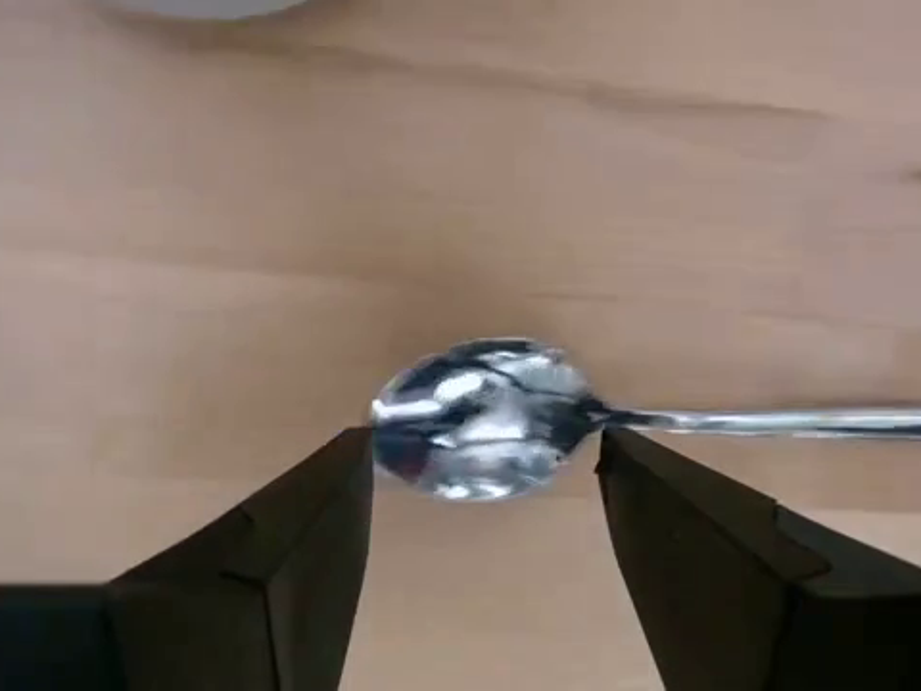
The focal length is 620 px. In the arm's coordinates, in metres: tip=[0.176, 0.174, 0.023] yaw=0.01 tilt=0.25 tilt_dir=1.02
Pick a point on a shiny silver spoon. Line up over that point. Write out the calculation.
Shiny silver spoon: at (480, 417)
Where the gripper would land: (481, 440)
Gap right in the image ~ 0.000 m
Gap up in the image ~ 0.005 m
Image right, in the arm's axes = (cos(yaw), sin(yaw)) = (cos(0.01), sin(0.01)) = (1.000, 0.010)
Image up, in the arm's axes = (-sin(yaw), cos(yaw)) = (-0.010, 1.000)
Move = gap right * image right + gap up * image up = 0.000 * (1.000, 0.010) + 0.005 * (-0.010, 1.000) = (0.000, 0.005) m
Goal = tip + move = (0.176, 0.174) + (0.000, 0.005) = (0.176, 0.179) m
Length of the move = sqrt(0.000**2 + 0.005**2) = 0.005 m
Lined up to begin with (within 0.02 m)? 0.005 < 0.02, so yes
